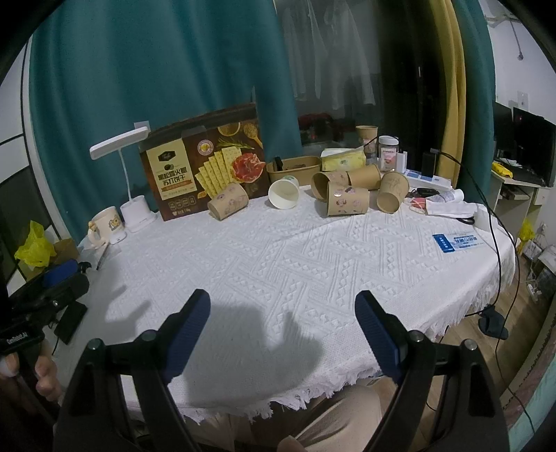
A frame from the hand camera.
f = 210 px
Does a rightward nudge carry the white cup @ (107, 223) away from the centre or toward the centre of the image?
Toward the centre
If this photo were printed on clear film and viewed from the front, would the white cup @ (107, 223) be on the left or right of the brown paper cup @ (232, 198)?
Left
